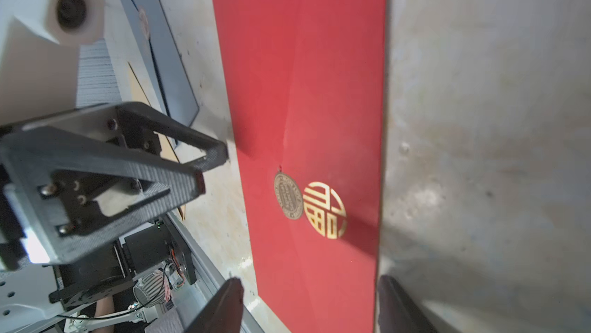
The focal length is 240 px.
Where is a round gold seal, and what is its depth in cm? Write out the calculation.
Pixel: (287, 192)
Edges: (277, 173), (299, 217)
Apparent size = sqrt((299 - 277)^2 + (217 - 173)^2) = 49 px
Real size ≈ 2.4 cm
Depth = focal length * real size / apparent size = 240 * 2.4 / 49 = 11.8 cm
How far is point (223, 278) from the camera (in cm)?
25.5
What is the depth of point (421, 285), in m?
0.080
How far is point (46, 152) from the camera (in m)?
0.102
